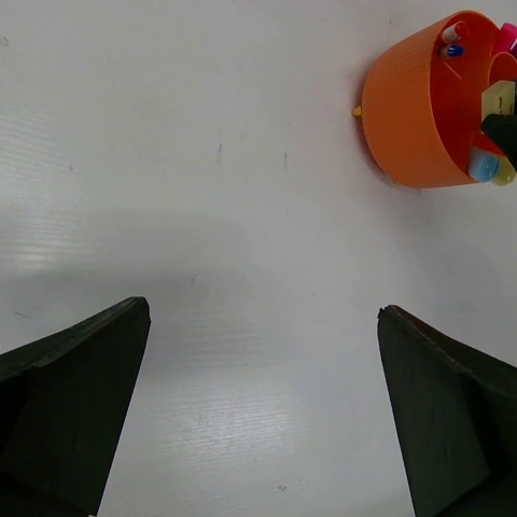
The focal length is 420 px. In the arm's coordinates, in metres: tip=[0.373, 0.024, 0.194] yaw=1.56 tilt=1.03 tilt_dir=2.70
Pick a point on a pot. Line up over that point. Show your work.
Pot: at (413, 108)
Spot straight below the gripper: (126, 287)
Error right in the image ≈ 0.206 m
Error up in the image ≈ 0.146 m
Image right, in the arm's axes = (cos(yaw), sin(yaw)) = (cos(1.56), sin(1.56)) = (0.011, 1.000)
Image up, in the arm's axes = (-sin(yaw), cos(yaw)) = (-1.000, 0.011)
Move = error right × image right + error up × image up = 0.206 × (0.011, 1.000) + 0.146 × (-1.000, 0.011) = (-0.144, 0.208) m
Goal = tip + move = (0.373, 0.024) + (-0.144, 0.208) = (0.229, 0.232) m
Distance to move = √((-0.144)² + 0.208²) = 0.253 m
Lined up before moving (within 0.02 m)? 0.253 ≥ 0.02, so no
